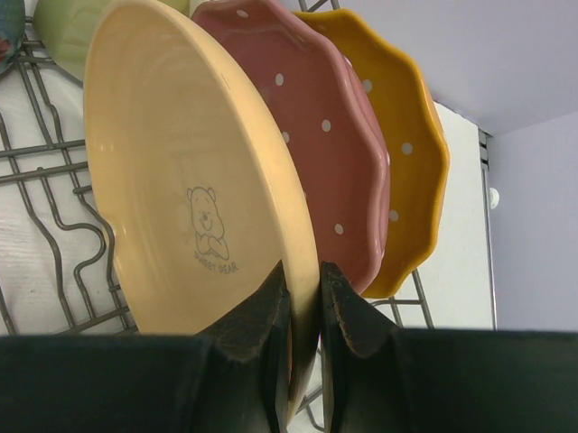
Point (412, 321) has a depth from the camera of 0.458 meters.
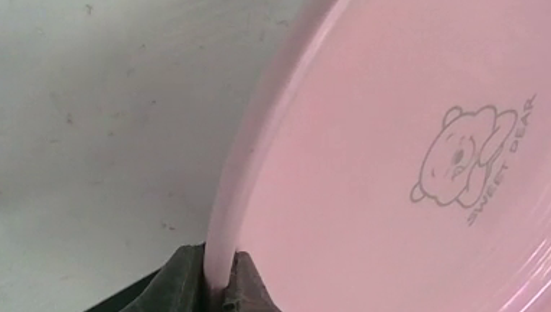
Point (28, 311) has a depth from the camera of 0.222 meters.
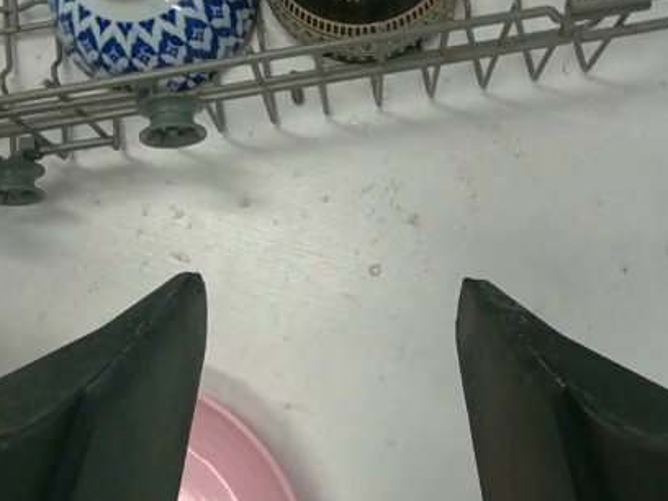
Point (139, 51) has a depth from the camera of 0.359 meters.
